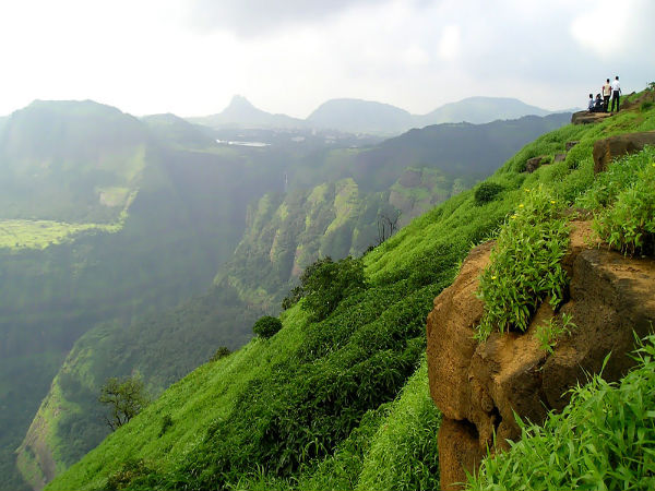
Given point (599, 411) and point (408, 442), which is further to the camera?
point (408, 442)

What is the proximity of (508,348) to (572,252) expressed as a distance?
1.16 metres

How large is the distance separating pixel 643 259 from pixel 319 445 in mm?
7008

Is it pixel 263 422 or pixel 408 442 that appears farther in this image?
pixel 263 422

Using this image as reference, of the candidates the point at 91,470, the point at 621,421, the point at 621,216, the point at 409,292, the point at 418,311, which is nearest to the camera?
the point at 621,421

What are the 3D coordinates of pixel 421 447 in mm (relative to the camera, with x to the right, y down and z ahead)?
(1407, 3017, 5801)

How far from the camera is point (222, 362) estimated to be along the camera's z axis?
29.8 metres

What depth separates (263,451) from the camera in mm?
8820

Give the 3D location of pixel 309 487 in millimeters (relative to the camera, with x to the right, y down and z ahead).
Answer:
(-332, 4456, 7176)

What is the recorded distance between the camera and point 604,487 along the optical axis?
2107 millimetres

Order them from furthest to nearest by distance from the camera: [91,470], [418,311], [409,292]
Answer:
[91,470] > [409,292] > [418,311]

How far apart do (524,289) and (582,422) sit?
1575 millimetres

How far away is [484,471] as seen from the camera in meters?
3.09

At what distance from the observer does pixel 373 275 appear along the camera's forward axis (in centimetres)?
2109

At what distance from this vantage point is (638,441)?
7.32 ft

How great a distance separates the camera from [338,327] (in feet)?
46.8

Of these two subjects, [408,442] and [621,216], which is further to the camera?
[408,442]

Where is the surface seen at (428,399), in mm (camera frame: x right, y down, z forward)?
(1664, 2546, 6418)

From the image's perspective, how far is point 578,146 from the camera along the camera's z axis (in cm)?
1761

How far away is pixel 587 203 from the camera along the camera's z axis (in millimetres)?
4543

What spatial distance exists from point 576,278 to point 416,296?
364 inches

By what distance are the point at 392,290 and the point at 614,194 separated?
1105 cm

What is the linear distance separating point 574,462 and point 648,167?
2.96 meters
